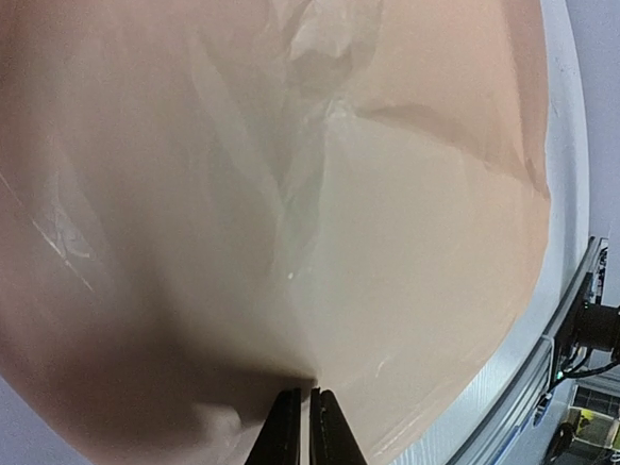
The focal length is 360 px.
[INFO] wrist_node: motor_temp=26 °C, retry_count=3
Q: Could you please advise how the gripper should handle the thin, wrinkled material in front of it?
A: Pinch it gently by a fold or an edge and lift it slowly, as it looks thin and could tear.
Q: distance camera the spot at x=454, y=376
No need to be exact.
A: 22 centimeters
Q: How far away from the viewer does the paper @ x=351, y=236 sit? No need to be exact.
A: 16 centimeters
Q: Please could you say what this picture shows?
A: It shows a close view of a wrinkled tan sheet on a pale surface, with two dark gripper tips near it.
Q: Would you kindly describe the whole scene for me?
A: A creased, slightly shiny tan sheet fills most of the view, lying on a pale surface. Two dark gripper tips reach in from the bottom edge, close to the sheet. At the right are a metal rail and some dark equipment with cables.
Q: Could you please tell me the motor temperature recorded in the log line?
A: The recorded motor temperature is 26 °C.
